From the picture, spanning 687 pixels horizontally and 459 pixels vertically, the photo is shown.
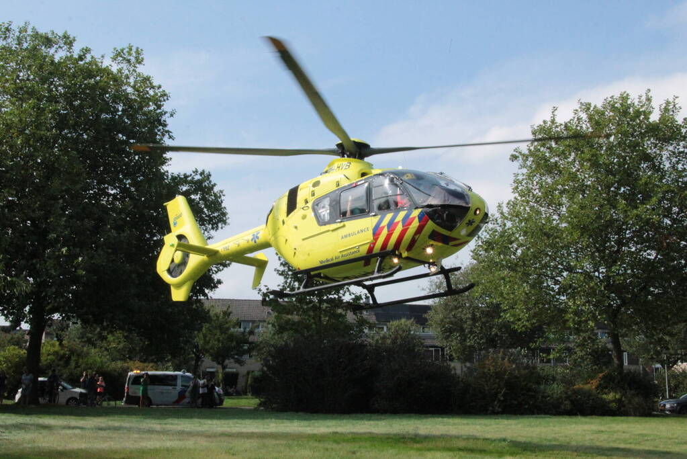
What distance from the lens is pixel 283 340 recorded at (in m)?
39.6

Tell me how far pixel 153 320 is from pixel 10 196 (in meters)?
8.34

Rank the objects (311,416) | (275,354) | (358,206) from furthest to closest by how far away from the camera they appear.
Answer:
(275,354) → (311,416) → (358,206)

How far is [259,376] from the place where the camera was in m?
32.1

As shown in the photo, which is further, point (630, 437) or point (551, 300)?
point (551, 300)

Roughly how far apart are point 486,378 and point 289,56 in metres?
23.4

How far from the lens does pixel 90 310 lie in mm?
29781

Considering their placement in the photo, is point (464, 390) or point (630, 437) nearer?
point (630, 437)

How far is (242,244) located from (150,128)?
19254 millimetres

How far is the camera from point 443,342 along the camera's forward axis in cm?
6775

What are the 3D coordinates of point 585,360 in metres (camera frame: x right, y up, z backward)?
(22.39, -12.13, -60.69)

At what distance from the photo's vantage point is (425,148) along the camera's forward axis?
13844mm

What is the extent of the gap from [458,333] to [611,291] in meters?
32.1

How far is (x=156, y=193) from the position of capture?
3156 centimetres

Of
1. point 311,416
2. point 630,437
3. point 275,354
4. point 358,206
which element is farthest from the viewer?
point 275,354

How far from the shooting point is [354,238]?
13312 mm

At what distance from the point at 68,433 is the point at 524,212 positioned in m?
27.2

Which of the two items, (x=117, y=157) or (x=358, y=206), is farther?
(x=117, y=157)

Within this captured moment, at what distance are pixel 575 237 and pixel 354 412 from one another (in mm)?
14438

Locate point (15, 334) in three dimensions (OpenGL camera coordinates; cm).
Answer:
(-3149, -1007, -6297)

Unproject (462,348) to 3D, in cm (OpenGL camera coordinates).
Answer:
(1193, -1193, -6575)

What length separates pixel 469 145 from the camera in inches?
526

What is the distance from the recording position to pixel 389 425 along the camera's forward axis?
2195 centimetres
